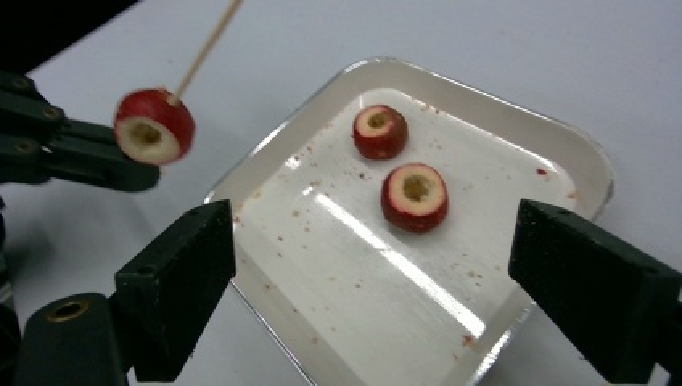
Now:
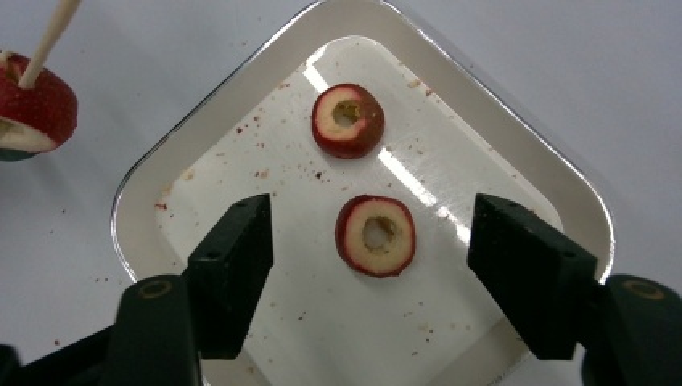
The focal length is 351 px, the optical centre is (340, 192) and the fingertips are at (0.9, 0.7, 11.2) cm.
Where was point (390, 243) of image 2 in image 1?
[426, 195]
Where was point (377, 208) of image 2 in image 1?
[411, 170]
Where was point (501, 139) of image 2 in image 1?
[498, 126]
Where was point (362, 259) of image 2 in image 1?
[405, 205]
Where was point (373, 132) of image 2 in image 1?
[400, 130]
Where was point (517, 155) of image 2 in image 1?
[514, 132]
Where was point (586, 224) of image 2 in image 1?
[585, 164]
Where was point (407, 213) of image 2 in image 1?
[436, 172]
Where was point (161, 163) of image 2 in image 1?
[238, 181]
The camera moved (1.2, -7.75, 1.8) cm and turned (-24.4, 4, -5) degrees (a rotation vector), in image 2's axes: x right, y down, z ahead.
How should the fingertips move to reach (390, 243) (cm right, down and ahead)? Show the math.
In image 1: (426, 195)
Lens distortion: small
Without the rotation = (426, 195) rotated by (24.4, -4, 5) degrees = (413, 45)
Parallax in y = 45 - 243 = -198 px
Pixels from centre = 45 - 192 = -147 px
Depth = (focal length * move down - pixels from centre * move ahead) / parallax = (351 * (-7.75) - (-147) * 1.8) / (-198) = (-2720.25 - (-264.6)) / (-198) = -2455.65 / (-198) = 12.4 cm
Right of the camera = (x - centre x) * depth / focal length = (390 - 340) * 12.4 / 351 = 1.8 cm
Down from the camera = (y - centre y) * depth / focal length = (243 - 192) * 12.4 / 351 = 1.8 cm
From the fingertips = (right, down, depth) - fingertips = (1.8, 1.8, 12.4) - (0.9, 0.7, 11.2) = (0.9, 1.1, 1.2) cm
Would the fingertips close on that exact spot? maybe
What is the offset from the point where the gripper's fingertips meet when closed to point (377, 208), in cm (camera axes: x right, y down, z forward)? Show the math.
In image 1: (411, 170)
Lens distortion: small
Without the rotation = (411, 170) rotated by (24.4, -4, 5) degrees = (402, 13)
Parallax in y = 13 - 208 = -195 px
Pixels from centre = 13 - 192 = -179 px
Depth = (focal length * move down - pixels from centre * move ahead) / parallax = (351 * (-7.75) - (-179) * 1.8) / (-195) = (-2720.25 - (-322.2)) / (-195) = -2398.05 / (-195) = 12.3 cm
Right of the camera = (x - centre x) * depth / focal length = (377 - 340) * 12.3 / 351 = 1.3 cm
Down from the camera = (y - centre y) * depth / focal length = (208 - 192) * 12.3 / 351 = 0.6 cm
From the fingertips = (right, down, depth) - fingertips = (1.3, 0.6, 12.3) - (0.9, 0.7, 11.2) = (0.4, -0.1, 1.1) cm
Would the fingertips close on that exact spot? maybe
